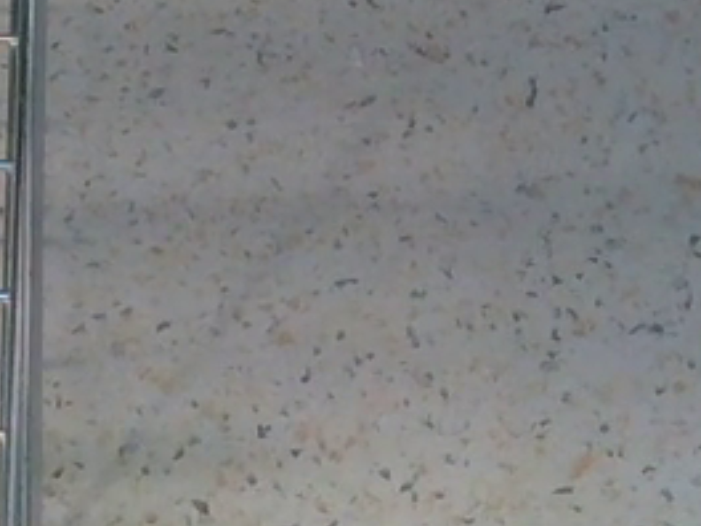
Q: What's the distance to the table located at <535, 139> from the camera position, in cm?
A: Estimated at 27.2 centimetres.
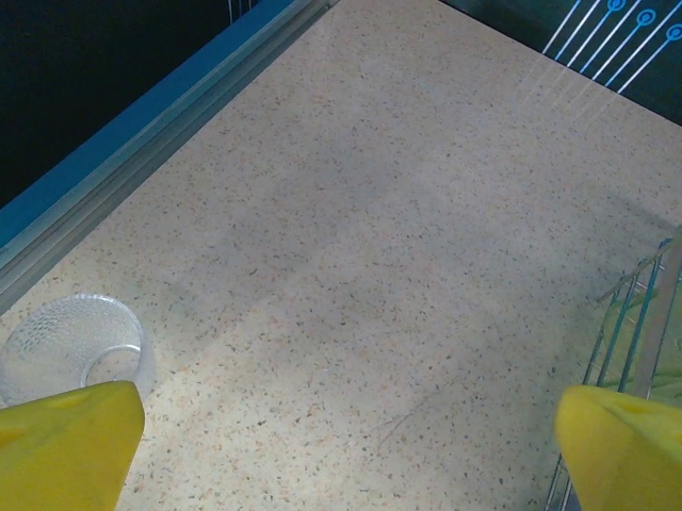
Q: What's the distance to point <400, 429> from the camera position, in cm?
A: Estimated at 31.3 centimetres.
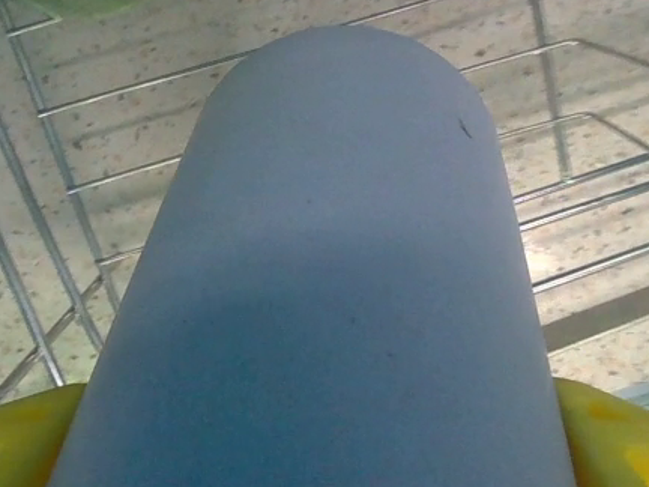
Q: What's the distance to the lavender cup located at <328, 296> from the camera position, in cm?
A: Estimated at 7.0 centimetres.
